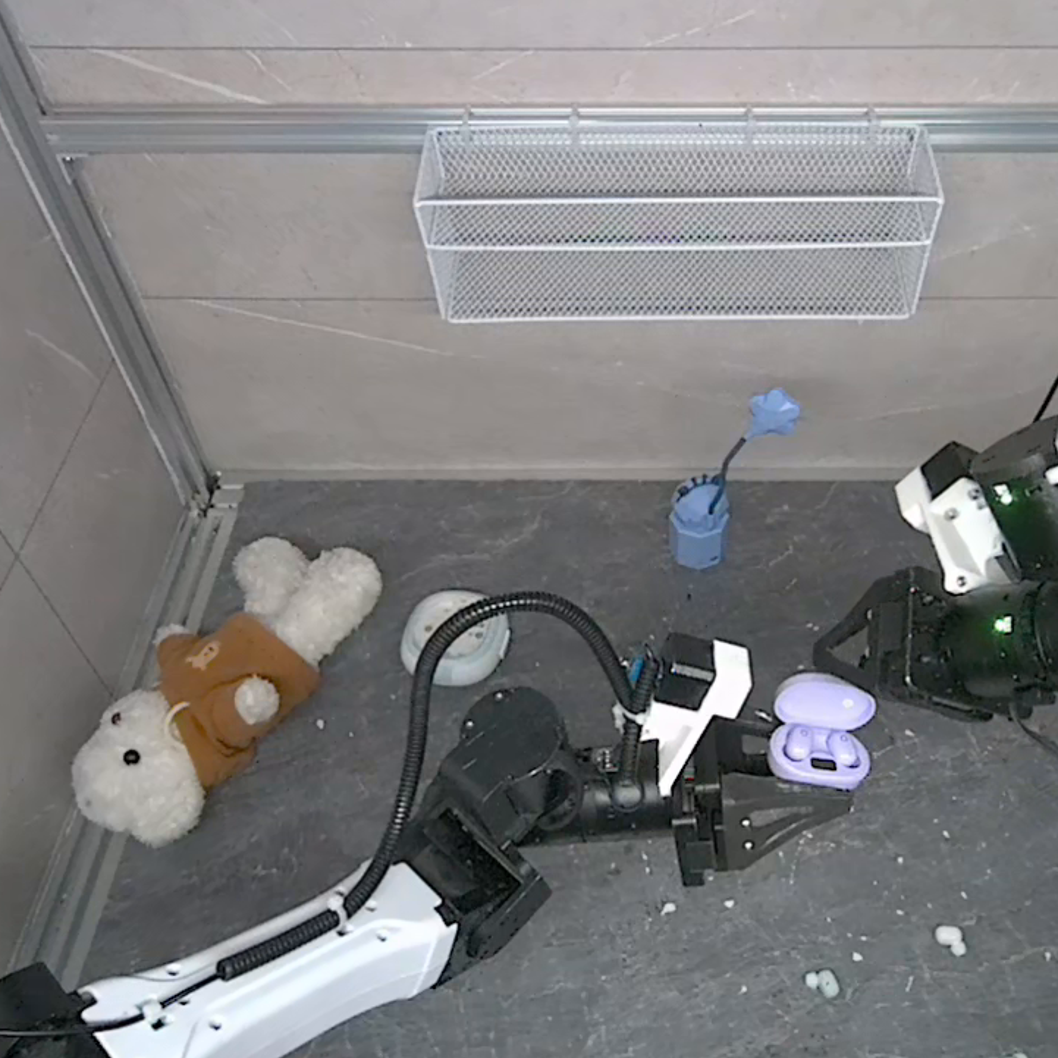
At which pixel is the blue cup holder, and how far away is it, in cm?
(702, 505), 108.8 cm
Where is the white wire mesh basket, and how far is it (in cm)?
(646, 236), 89.8 cm
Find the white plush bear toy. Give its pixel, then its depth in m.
(303, 605), 0.986 m
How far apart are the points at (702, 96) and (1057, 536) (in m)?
0.618
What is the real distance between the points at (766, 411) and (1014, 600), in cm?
47.0
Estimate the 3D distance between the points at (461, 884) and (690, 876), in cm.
13.1
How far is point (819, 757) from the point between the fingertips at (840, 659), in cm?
6.2
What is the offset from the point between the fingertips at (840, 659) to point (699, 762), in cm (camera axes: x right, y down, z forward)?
-8.6, 5.7, -2.9
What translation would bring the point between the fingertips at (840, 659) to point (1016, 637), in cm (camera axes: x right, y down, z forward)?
6.3, -2.1, -12.9
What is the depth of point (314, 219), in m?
1.014
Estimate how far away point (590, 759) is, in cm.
63.9
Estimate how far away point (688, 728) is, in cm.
58.6
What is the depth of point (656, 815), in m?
0.619
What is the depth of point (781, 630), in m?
1.102
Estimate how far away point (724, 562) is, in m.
1.149
